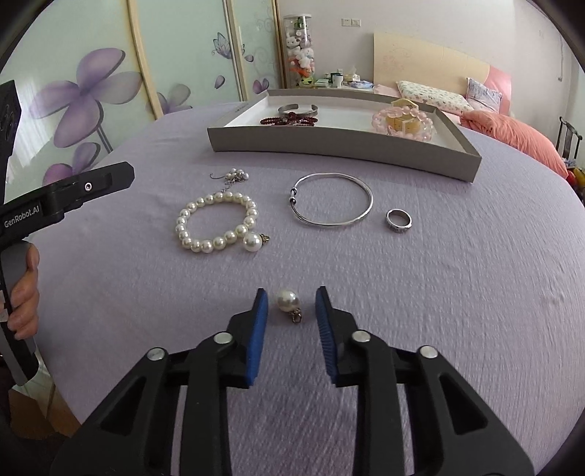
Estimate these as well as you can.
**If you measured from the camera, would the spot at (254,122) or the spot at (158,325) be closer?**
the spot at (158,325)

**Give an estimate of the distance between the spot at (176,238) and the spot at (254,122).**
roughly 240 millimetres

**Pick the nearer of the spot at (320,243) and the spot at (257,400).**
the spot at (257,400)

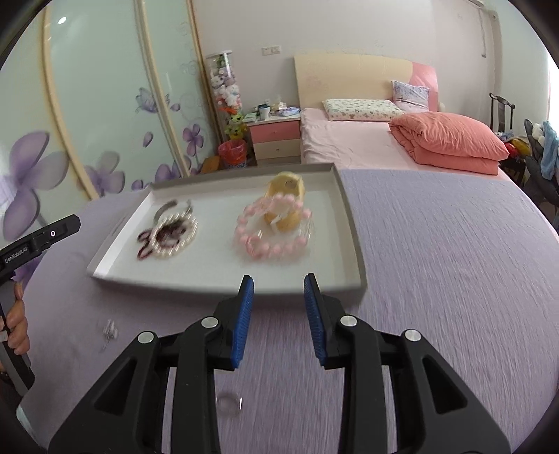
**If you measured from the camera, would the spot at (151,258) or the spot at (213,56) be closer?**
the spot at (151,258)

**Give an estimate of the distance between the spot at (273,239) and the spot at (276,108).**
roughly 1884 millimetres

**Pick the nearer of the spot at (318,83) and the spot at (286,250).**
the spot at (286,250)

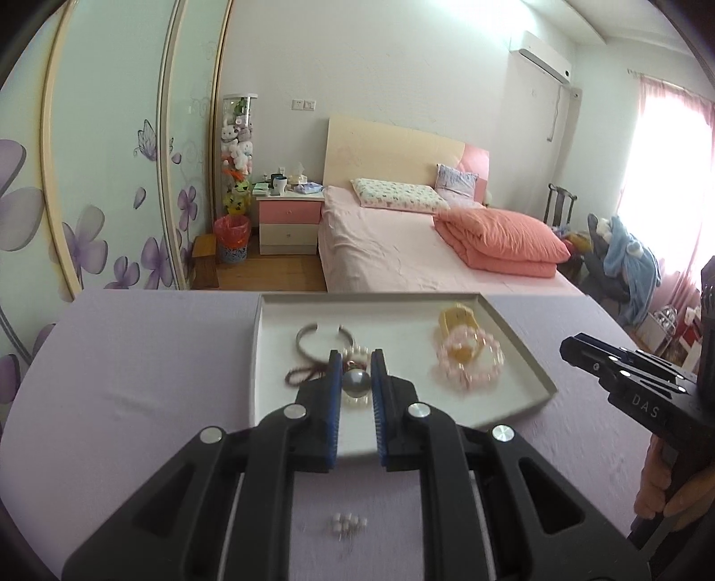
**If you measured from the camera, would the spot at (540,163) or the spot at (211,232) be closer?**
the spot at (211,232)

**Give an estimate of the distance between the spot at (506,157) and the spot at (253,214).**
roughly 2421 millimetres

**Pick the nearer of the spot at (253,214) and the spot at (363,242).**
the spot at (363,242)

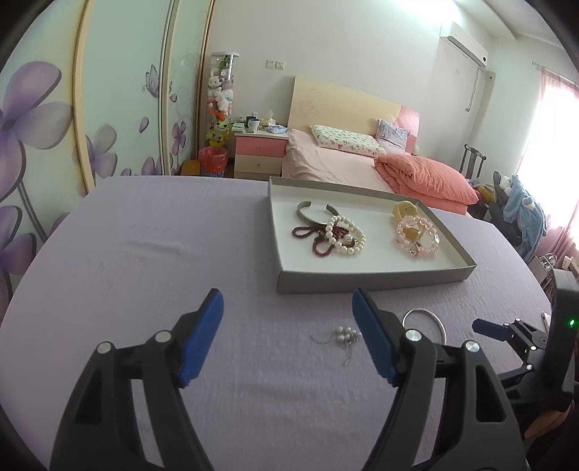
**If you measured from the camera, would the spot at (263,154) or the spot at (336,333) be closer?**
the spot at (336,333)

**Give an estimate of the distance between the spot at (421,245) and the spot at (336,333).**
roughly 238 millimetres

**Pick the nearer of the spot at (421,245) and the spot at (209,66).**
the spot at (421,245)

